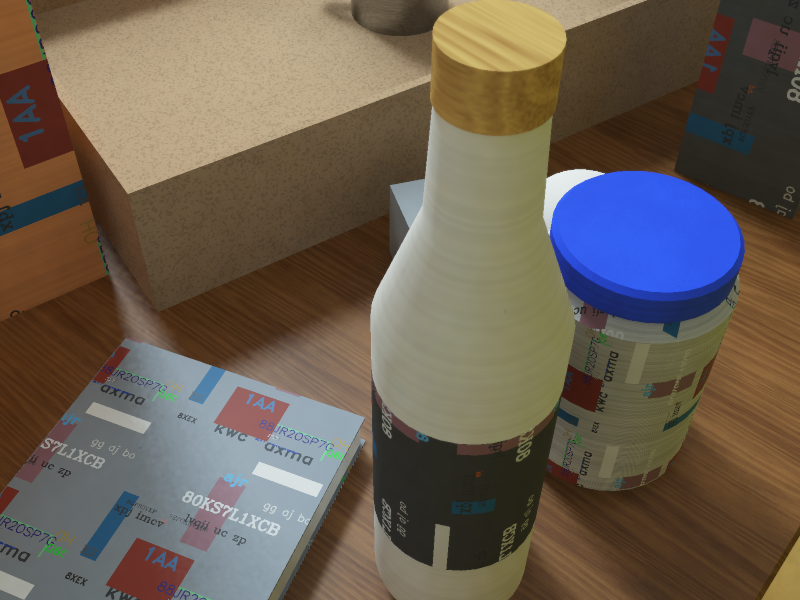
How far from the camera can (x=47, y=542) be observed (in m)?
0.37

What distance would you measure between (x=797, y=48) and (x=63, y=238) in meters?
0.36

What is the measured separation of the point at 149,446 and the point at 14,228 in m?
0.12

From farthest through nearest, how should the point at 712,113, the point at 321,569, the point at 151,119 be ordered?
1. the point at 151,119
2. the point at 712,113
3. the point at 321,569

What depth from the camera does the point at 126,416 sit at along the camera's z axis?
1.336ft

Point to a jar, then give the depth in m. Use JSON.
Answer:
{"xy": [639, 321], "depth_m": 0.328}

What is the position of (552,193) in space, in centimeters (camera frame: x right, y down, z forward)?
(6.9, -4.8, 43.9)

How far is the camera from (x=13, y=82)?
0.40 metres

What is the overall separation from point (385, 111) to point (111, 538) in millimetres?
235

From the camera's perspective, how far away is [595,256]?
0.33 meters

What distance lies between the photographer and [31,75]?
1.306 feet

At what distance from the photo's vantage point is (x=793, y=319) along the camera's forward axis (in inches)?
18.61

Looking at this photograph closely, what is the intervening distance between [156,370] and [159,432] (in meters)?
0.03

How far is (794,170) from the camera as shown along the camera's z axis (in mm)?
504

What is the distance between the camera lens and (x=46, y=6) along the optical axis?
655mm

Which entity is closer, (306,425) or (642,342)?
(642,342)

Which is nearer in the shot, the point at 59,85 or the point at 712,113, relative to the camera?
the point at 59,85

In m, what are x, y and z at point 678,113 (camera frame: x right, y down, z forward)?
(0.169, -0.113, 0.589)
